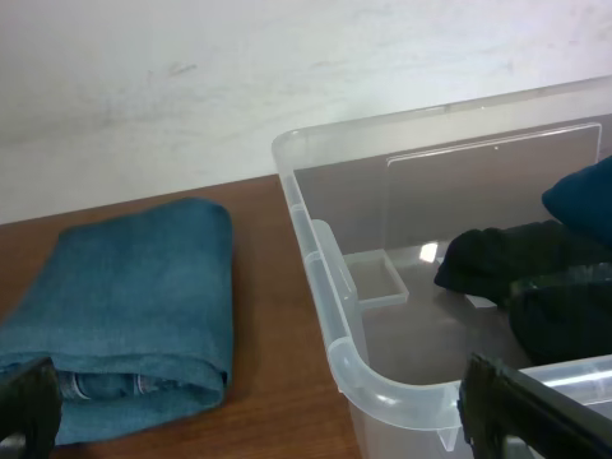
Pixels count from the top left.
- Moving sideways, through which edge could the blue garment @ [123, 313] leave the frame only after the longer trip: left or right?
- Right
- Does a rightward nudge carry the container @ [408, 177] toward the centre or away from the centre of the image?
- Away from the centre
